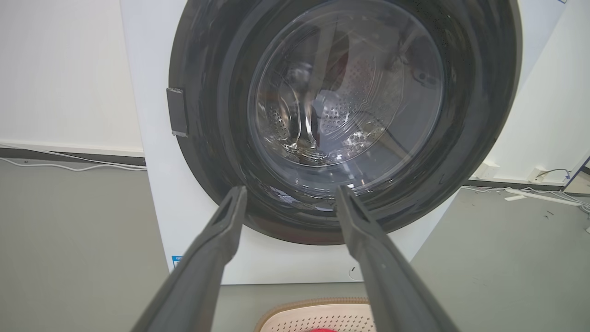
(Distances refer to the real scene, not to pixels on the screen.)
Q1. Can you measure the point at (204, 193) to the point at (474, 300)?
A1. 73.6 centimetres.

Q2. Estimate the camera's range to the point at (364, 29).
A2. 29.3 centimetres.

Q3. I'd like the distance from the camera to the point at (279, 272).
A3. 50.6 centimetres.

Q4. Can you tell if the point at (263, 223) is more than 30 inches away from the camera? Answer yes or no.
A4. No.

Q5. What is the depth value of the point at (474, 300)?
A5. 57.3 centimetres.

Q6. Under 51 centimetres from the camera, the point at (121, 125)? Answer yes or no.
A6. No.

